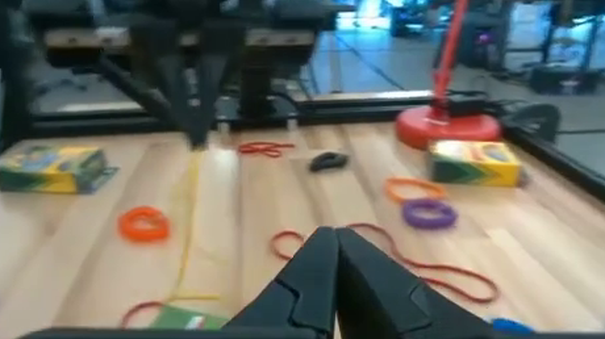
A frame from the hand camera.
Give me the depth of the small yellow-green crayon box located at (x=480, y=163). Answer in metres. 0.490 m.
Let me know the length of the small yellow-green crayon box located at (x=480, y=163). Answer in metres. 0.101 m, roughly.
